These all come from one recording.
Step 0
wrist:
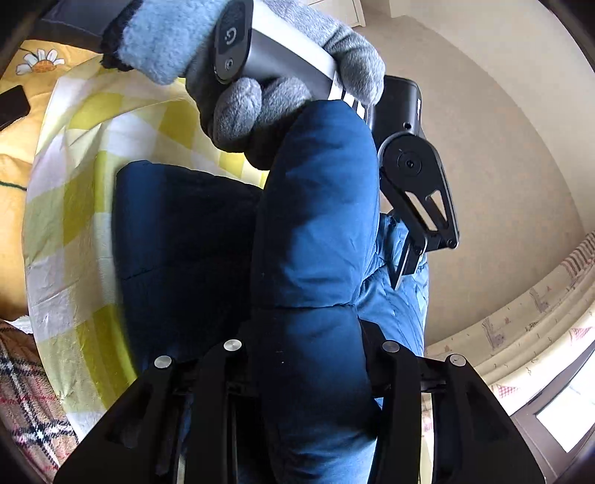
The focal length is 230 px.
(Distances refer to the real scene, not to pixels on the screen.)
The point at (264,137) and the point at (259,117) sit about 1 centimetre from each other.
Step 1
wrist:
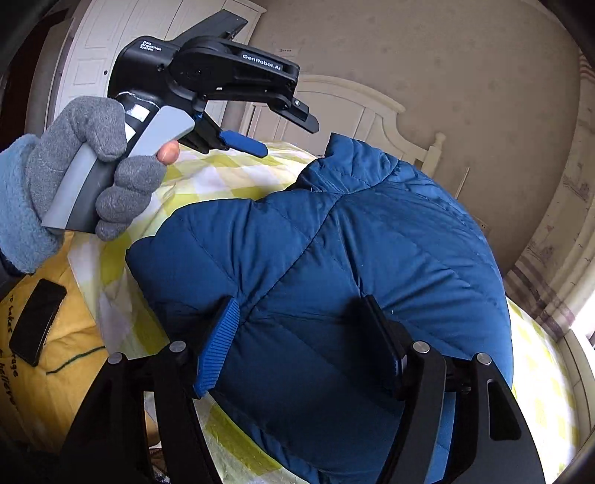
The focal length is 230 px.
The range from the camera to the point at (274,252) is 13 centimetres.
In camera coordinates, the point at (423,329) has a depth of 11 centimetres.
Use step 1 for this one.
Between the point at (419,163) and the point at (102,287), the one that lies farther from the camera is the point at (419,163).
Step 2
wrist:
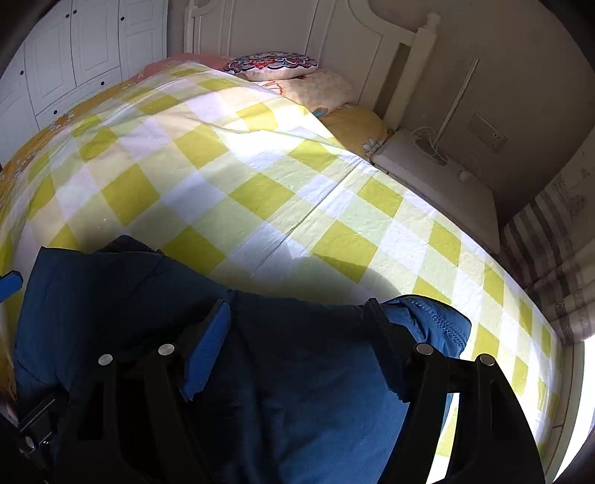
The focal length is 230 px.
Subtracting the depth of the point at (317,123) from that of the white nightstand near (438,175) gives 26 centimetres.
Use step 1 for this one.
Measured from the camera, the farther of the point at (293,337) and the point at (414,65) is the point at (414,65).
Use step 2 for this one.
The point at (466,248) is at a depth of 27 centimetres.
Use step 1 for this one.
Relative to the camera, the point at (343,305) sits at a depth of 12 centimetres.
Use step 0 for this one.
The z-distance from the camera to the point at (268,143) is 9 centimetres.
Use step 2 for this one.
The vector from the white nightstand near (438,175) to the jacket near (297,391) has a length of 78 centimetres.
